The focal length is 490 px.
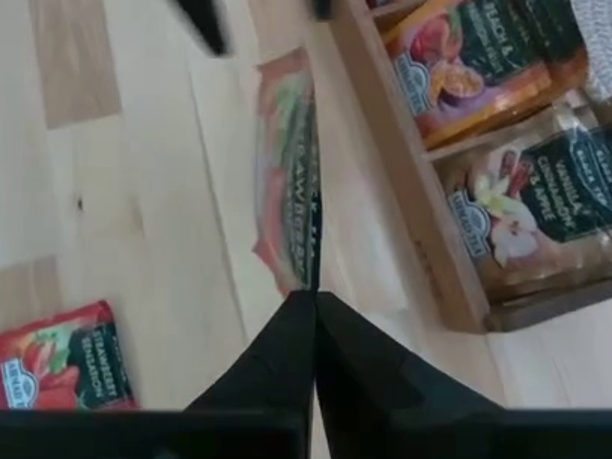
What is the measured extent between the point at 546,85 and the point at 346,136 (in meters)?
0.104

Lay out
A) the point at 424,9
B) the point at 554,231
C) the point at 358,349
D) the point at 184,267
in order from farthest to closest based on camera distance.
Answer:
1. the point at 184,267
2. the point at 424,9
3. the point at 554,231
4. the point at 358,349

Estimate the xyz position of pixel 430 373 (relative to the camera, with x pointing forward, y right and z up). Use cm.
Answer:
(7.0, 1.7, -2.0)

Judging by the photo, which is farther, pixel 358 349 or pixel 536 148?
pixel 536 148

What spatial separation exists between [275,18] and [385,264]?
0.159m

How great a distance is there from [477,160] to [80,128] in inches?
8.55

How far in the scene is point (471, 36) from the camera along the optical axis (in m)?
0.228

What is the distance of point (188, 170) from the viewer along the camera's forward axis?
274 millimetres

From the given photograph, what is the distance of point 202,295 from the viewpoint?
0.862ft

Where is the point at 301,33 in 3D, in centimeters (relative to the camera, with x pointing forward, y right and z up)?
(29.0, -0.3, 11.6)

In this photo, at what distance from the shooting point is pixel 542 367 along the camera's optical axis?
0.263 m

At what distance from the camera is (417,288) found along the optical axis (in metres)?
0.267

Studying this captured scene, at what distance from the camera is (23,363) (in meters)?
0.249

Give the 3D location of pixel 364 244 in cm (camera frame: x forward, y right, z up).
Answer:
(27.0, 3.1, -0.8)

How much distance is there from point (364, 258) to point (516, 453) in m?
0.232

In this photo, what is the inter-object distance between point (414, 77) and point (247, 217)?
0.370 feet

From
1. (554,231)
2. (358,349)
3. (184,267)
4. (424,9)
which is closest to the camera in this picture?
(358,349)

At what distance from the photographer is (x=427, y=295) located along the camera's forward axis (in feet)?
0.875

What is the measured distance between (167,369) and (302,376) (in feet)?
0.683

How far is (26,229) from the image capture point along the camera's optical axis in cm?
26.5

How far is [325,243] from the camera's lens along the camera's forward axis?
0.270m

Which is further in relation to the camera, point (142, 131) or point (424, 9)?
point (142, 131)
